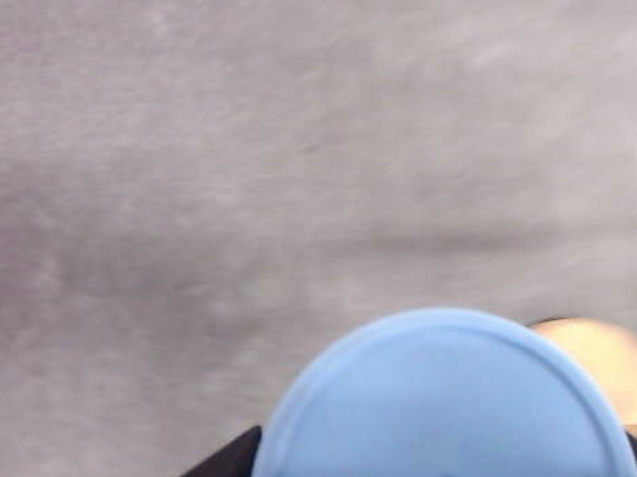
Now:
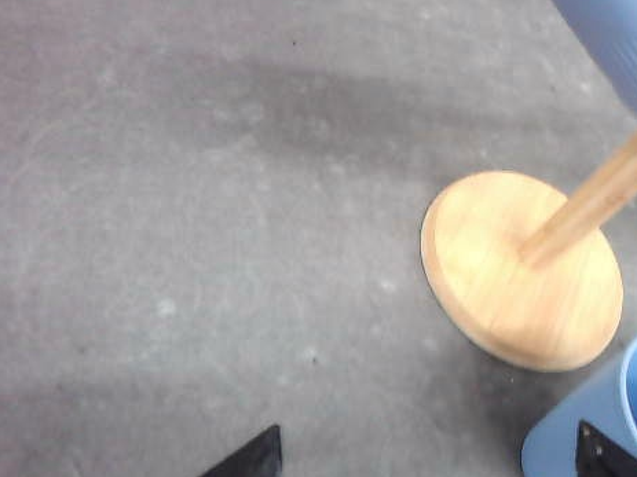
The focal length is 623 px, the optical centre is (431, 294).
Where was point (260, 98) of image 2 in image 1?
[274, 263]
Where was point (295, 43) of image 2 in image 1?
[314, 151]
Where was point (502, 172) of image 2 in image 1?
[574, 326]
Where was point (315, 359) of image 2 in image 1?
out of view
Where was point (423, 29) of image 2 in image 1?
[474, 90]
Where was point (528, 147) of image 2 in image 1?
[596, 264]
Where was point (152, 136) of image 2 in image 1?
[129, 373]
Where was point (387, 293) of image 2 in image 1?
out of view
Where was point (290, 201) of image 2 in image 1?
hidden
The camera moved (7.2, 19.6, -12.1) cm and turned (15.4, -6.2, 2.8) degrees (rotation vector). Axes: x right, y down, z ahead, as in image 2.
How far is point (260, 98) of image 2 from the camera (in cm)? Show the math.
Same point in image 1: (274, 263)
Lens distortion: small
With the camera's turn undone = (274, 263) rotated by (-15.4, 6.2, -2.8) degrees = (344, 438)
Shift in y = 438 - 98 = 340 px
Pixels from centre = 438 - 294 = 144 px
Depth = (focal length · move down - pixels from centre · move ahead) / shift = (623 · 19.6 - 144 · (-12.1)) / 340 = (12210.8 - (-1742.4)) / 340 = 13953.2 / 340 = 41.0 cm
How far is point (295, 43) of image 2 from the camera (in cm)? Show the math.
Same point in image 1: (314, 151)
Lens distortion: small
With the camera's turn undone = (314, 151) rotated by (-15.4, 6.2, -2.8) degrees = (382, 326)
Shift in y = 326 - 43 = 283 px
Pixels from centre = 326 - 294 = 32 px
Depth = (focal length · move down - pixels from centre · move ahead) / shift = (623 · 19.6 - 32 · (-12.1)) / 283 = (12210.8 - (-387.2)) / 283 = 12598 / 283 = 44.5 cm
